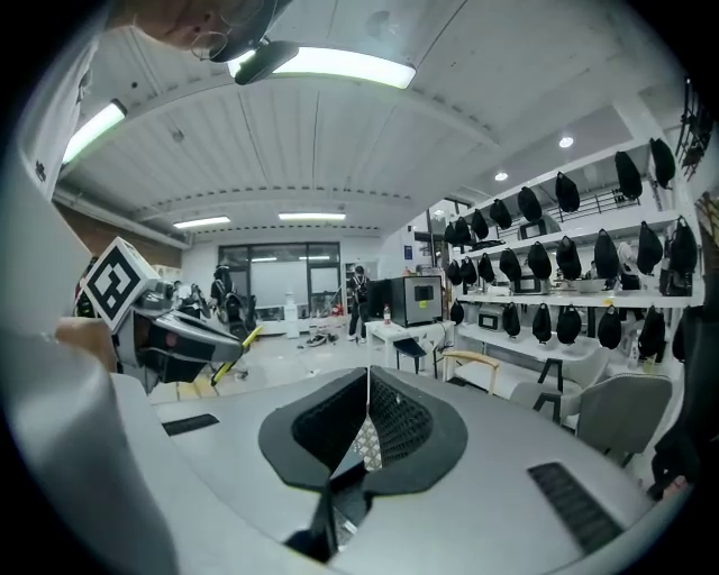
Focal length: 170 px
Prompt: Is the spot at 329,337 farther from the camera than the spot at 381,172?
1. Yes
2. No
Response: 1

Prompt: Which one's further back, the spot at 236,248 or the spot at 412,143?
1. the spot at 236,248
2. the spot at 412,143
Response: 1

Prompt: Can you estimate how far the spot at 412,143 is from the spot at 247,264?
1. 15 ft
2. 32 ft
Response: 1

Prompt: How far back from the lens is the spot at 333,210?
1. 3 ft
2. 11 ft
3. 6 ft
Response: 2

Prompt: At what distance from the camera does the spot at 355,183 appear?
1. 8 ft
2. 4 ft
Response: 1

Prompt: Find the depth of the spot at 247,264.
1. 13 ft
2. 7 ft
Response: 1

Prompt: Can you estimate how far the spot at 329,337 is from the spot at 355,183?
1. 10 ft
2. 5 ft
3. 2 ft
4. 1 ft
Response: 1

